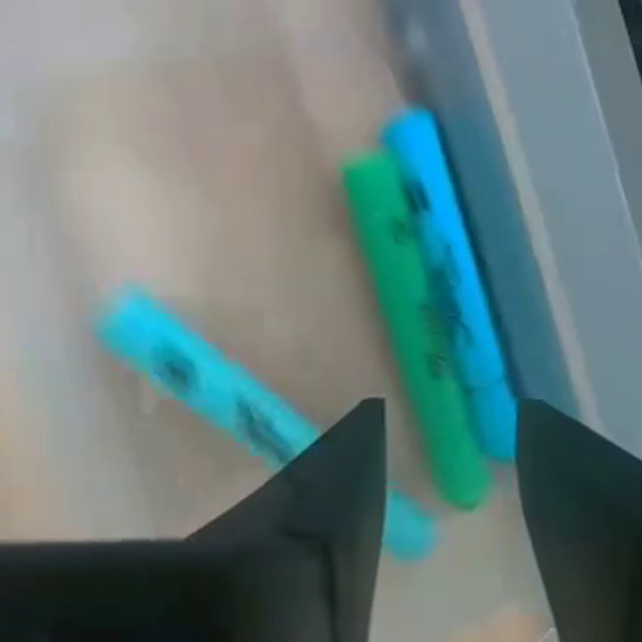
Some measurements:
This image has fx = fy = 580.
> Looking at this frame, how far are the fingertips from the green marker at 411,321?
7.7 centimetres
